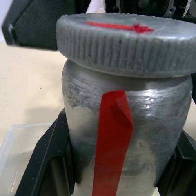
The surface at [188, 9] or the surface at [178, 178], which one's closer?
Options: the surface at [178, 178] | the surface at [188, 9]
the surface at [178, 178]

From the camera, how far is the surface at [68, 118]?
Options: 37 millimetres | 61 millimetres
61 millimetres

the depth at the surface at [175, 124]?
Options: 98 millimetres | 56 millimetres
56 millimetres

Estimate the camera's range to the surface at [95, 80].
Options: 113 millimetres | 505 millimetres | 54 millimetres | 239 millimetres
54 millimetres

What's the depth of the surface at [69, 89] in this frame?
Options: 27 millimetres | 58 millimetres
58 millimetres

how far away is the surface at [37, 43] from the camera in this shot
Options: 33 millimetres | 59 millimetres
59 millimetres

